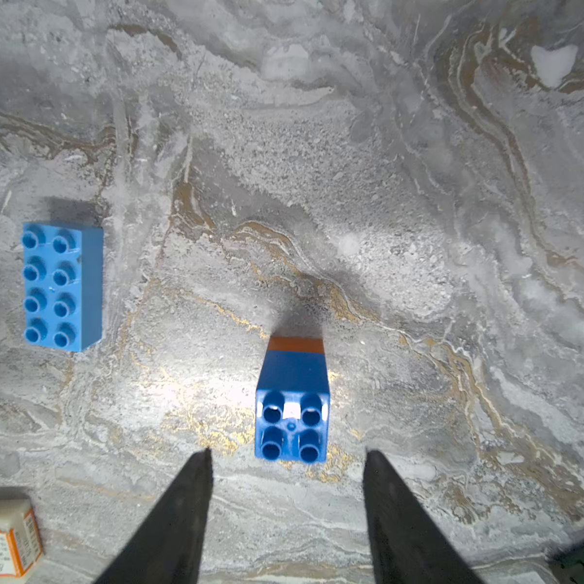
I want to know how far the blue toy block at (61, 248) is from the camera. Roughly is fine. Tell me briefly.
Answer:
The blue toy block at (61, 248) has a depth from the camera of 7 inches.
